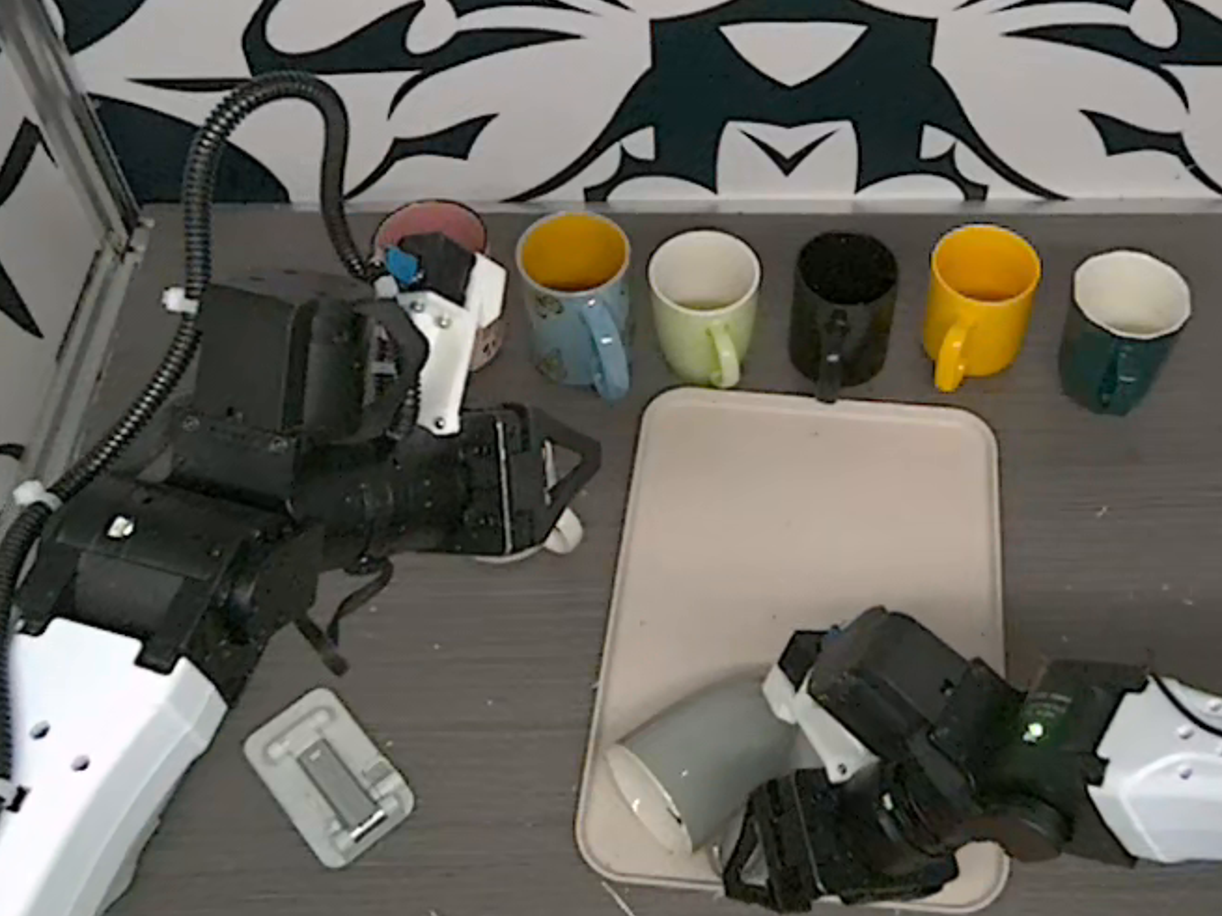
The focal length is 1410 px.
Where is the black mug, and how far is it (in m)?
(842, 293), 1.088 m
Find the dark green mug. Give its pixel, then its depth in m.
(1125, 319), 1.055 m
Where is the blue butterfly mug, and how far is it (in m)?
(575, 282), 1.036 m
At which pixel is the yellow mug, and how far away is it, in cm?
(980, 291), 105.3 cm
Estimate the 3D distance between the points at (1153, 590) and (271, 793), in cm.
60.9
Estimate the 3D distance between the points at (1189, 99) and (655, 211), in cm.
47.1
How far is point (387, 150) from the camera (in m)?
1.238
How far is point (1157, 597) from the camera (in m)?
0.997
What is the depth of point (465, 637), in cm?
96.4
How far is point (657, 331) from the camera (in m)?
1.072
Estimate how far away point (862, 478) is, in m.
1.052
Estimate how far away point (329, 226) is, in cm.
62.3
